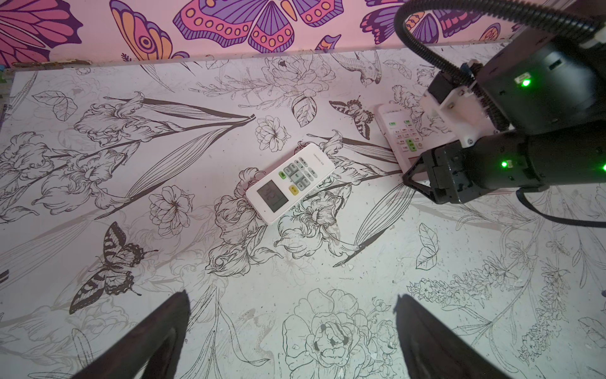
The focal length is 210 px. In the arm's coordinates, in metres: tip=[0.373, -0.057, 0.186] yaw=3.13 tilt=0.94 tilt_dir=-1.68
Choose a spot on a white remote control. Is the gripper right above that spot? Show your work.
White remote control: at (282, 187)
Spot straight below the gripper: (268, 303)
Offset right in the image ≈ 0.012 m
Offset up in the image ≈ 0.132 m
Image right, in the arm's axes = (cos(yaw), sin(yaw)) = (cos(3.13), sin(3.13)) = (-1.000, 0.012)
Image up, in the arm's axes = (-sin(yaw), cos(yaw)) = (-0.012, -1.000)
Move = offset right × image right + offset up × image up = 0.012 × (-1.000, 0.012) + 0.132 × (-0.012, -1.000) = (-0.014, -0.132) m
New position = tip + move = (0.373, -0.057) + (-0.014, -0.132) = (0.359, -0.189) m
Distance to move = √((-0.014)² + (-0.132)²) = 0.133 m
Lined up (within 0.02 m)? 0.133 ≥ 0.02, so no
